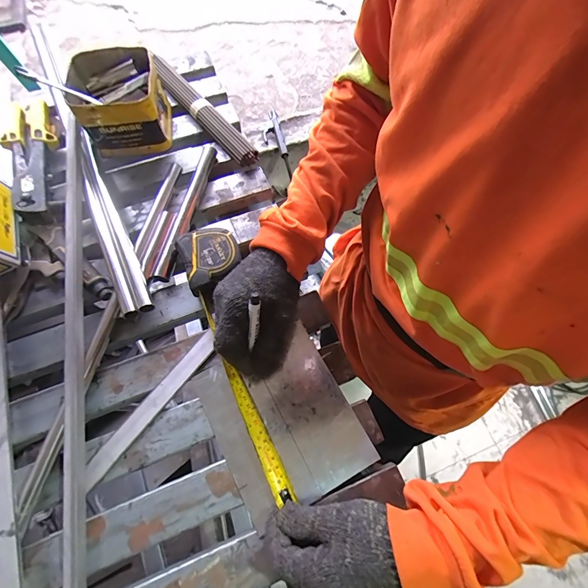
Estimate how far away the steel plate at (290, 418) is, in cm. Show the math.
Opposite edges: (218, 360), (300, 500)
True size ≈ 19.0 cm
Apparent size = sqrt((300 - 218)^2 + (500 - 360)^2) = 162 px
Focal length ≈ 330 px
Distance = focal length * true size / apparent size = 330 * 19.0 / 162 = 38.7 cm
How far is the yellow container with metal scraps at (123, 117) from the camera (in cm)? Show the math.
Opposite edges: (118, 46), (118, 156)
True size ≈ 16.9 cm
Apparent size = 156 - 46 = 110 px
Distance = focal length * true size / apparent size = 330 * 16.9 / 110 = 50.7 cm
